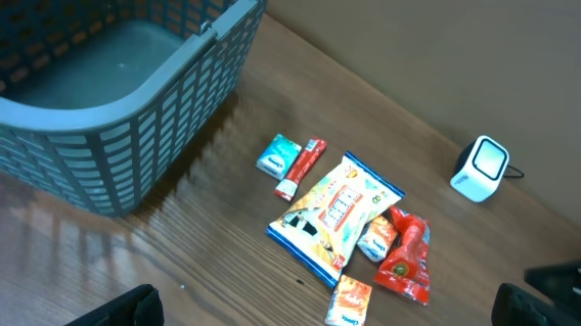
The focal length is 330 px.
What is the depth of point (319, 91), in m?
0.738
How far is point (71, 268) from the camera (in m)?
0.411
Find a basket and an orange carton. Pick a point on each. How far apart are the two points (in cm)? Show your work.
Basket: at (121, 67), depth ≈ 54.7 cm
Orange carton: at (351, 297), depth ≈ 50.0 cm
Offset in the image plane ≈ 52.7 cm
Depth offset = 54.7 - 50.0 = 4.7 cm
Straight-line distance = √(offset in the image plane² + depth offset²) = √(52.7² + 4.7²) = 52.9 cm
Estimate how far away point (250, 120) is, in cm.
62.7
